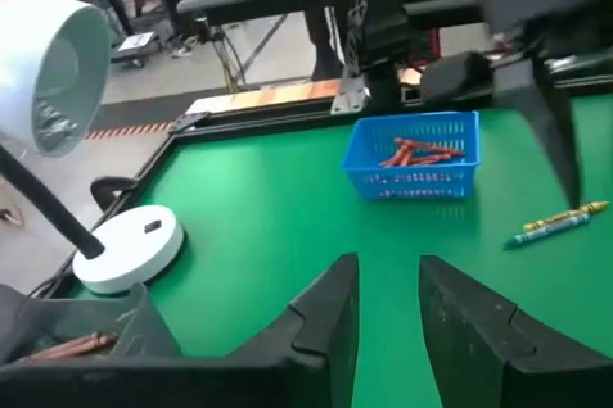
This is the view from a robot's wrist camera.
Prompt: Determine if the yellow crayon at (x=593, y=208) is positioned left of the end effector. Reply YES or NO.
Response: NO

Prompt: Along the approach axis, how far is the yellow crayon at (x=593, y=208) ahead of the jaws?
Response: 29cm

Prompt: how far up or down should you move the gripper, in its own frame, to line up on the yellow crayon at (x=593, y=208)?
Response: down 9cm

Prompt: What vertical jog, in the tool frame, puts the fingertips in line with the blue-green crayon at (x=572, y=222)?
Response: down 10cm

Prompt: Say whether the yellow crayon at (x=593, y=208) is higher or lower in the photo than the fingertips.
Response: higher

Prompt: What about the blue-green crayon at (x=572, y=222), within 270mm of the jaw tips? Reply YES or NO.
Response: NO

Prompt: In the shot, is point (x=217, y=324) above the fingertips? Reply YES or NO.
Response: NO

